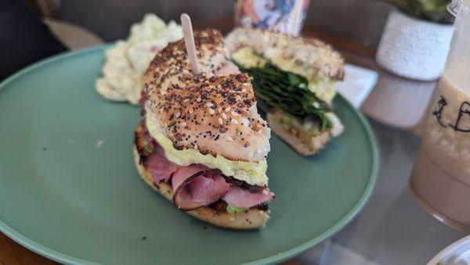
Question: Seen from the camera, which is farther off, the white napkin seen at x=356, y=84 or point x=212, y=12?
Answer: Point x=212, y=12 is the farther one.

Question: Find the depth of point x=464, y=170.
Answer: Around 345 millimetres.

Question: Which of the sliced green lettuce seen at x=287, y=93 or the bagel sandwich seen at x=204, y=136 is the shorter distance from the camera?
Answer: The bagel sandwich is closer to the camera.

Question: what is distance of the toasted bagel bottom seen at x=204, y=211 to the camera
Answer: Close to 348 millimetres.

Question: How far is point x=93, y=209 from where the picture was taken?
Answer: Approximately 352 millimetres.

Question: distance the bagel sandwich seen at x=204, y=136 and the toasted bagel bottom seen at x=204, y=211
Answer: Roughly 44 millimetres.

